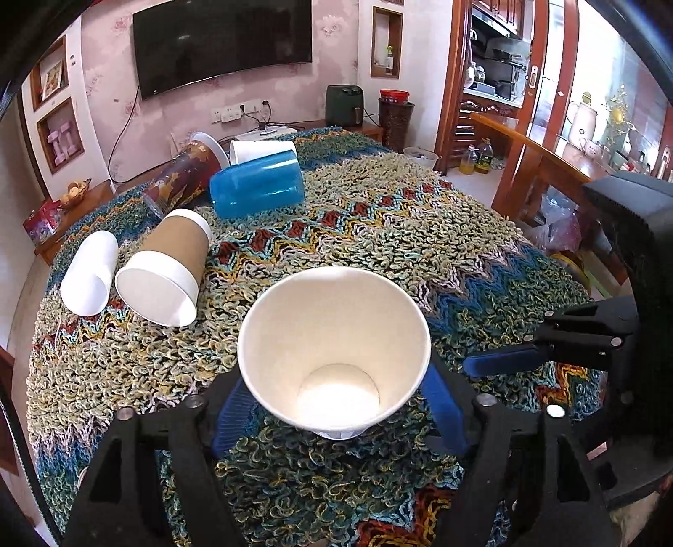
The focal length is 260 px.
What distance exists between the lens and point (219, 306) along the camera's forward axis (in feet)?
0.647

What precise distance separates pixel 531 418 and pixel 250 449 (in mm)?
148

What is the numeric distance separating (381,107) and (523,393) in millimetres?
1847

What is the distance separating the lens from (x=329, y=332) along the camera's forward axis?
0.138 metres

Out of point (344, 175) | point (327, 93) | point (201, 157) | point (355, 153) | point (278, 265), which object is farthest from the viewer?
point (327, 93)

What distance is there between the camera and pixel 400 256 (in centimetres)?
23.7

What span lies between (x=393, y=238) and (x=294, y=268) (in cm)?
10.4

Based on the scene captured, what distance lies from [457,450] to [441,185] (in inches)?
14.15

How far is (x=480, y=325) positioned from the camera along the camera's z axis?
0.619 feet

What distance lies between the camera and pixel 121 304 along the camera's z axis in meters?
0.190

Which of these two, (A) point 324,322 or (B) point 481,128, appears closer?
(A) point 324,322

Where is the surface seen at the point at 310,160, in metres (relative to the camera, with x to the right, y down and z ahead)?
(-0.043, -0.194, 0.384)

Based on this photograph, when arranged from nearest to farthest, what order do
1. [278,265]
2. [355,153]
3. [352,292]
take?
[352,292] → [278,265] → [355,153]

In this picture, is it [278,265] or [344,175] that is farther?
[344,175]

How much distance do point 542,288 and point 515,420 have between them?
22.0 centimetres

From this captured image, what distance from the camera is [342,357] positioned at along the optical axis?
6.08 inches

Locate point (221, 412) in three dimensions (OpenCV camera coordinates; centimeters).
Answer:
(-3.6, 4.1, 6.8)

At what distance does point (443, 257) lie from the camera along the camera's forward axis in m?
0.236

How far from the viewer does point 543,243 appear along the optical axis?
3.019ft

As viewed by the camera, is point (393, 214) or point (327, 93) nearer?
point (393, 214)

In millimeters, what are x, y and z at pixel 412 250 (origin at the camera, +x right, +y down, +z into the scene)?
(73, -30, 241)

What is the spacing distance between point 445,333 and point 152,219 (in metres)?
0.383

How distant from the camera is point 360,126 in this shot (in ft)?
4.849
